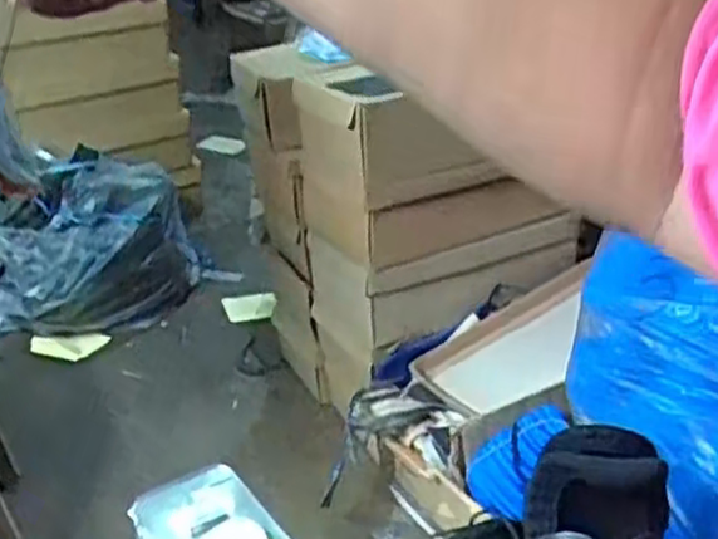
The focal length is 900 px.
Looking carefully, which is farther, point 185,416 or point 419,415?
point 185,416

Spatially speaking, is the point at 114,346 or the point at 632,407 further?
the point at 114,346

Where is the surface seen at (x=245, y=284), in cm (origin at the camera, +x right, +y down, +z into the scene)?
(-21.4, 2.8, 169.0)

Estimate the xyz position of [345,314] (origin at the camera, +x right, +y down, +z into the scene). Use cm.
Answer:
(-1.7, 5.8, 116.5)

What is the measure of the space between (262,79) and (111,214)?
1.842 ft

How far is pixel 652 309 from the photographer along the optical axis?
0.80 metres

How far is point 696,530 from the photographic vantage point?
2.467ft

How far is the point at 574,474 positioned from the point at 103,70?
136.4cm

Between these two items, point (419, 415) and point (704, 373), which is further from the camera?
point (419, 415)

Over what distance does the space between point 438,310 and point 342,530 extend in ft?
1.00

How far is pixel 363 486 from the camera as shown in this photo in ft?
3.83

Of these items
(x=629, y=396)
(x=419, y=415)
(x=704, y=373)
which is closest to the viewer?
(x=704, y=373)

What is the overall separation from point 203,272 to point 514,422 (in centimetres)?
90.9

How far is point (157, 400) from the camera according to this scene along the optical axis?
136.7 cm

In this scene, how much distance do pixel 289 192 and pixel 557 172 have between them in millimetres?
911

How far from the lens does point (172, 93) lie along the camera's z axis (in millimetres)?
1766

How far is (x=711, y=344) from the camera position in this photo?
0.74 meters

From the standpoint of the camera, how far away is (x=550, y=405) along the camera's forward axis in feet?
3.05

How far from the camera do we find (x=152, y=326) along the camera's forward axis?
155.5cm

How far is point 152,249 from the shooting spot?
1573 millimetres

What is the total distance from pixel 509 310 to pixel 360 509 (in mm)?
321

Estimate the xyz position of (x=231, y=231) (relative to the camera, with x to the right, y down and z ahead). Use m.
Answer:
(-0.272, -0.080, 1.916)

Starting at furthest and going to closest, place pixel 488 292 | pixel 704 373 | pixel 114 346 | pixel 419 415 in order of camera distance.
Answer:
pixel 114 346 > pixel 488 292 > pixel 419 415 > pixel 704 373
